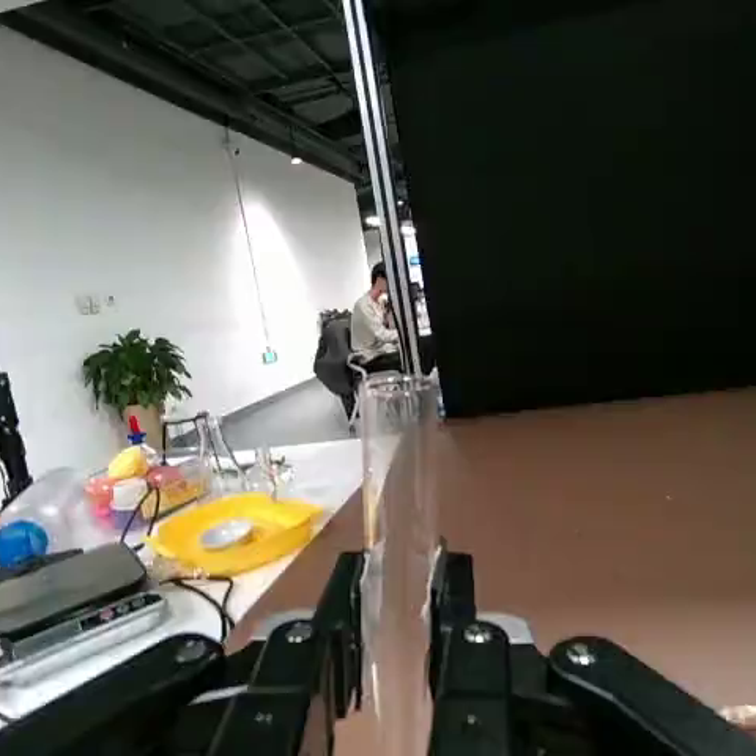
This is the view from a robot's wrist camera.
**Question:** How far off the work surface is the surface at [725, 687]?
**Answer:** 0 mm

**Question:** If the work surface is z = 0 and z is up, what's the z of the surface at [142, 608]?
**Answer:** 17 mm

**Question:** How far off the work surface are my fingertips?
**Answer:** 203 mm

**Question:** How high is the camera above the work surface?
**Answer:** 275 mm

